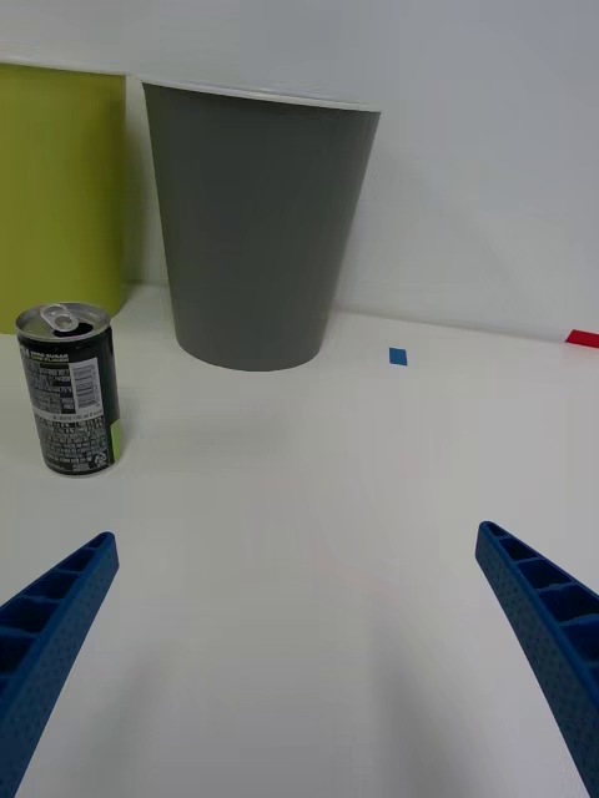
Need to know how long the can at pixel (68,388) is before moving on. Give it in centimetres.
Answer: approx. 11.0 cm
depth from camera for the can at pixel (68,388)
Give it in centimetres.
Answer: approx. 28.4 cm
